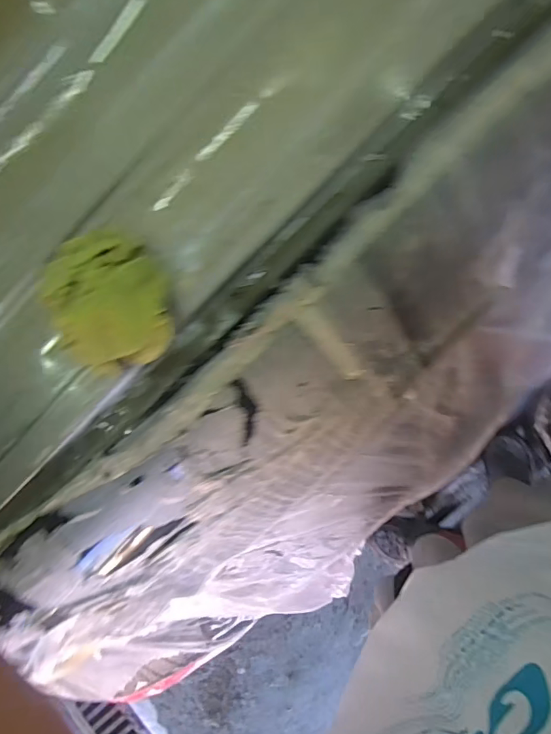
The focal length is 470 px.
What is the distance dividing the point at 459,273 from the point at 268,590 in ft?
2.005

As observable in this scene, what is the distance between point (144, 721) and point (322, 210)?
7.753 feet

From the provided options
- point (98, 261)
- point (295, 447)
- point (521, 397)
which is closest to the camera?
point (98, 261)

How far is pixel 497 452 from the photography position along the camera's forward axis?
1.211 meters

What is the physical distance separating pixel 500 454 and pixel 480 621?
1024 millimetres

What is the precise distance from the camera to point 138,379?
1.562ft

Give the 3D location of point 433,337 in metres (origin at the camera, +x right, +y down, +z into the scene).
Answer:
(0.191, -0.035, 0.557)

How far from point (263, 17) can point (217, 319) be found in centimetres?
30.2

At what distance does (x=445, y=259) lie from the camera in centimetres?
47.7

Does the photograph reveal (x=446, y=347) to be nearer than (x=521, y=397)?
Yes

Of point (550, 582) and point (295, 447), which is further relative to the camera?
point (295, 447)

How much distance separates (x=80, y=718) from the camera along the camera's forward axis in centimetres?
200.9

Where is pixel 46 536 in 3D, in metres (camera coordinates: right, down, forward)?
(-0.236, 0.176, 0.483)

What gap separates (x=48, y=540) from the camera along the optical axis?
48.0 cm

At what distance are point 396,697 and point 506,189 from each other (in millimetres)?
462

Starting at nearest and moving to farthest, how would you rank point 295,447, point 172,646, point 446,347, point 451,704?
point 451,704 → point 295,447 → point 446,347 → point 172,646

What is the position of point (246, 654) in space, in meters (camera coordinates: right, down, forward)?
(-0.122, 1.242, 1.954)

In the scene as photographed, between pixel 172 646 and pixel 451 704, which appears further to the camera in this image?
pixel 172 646

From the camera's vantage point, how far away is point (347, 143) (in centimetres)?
44.2

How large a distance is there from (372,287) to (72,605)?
18.46 inches

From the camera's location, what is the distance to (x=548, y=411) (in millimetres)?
1075

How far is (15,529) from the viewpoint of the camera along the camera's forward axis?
499 millimetres

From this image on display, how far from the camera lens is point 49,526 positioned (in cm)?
48.2
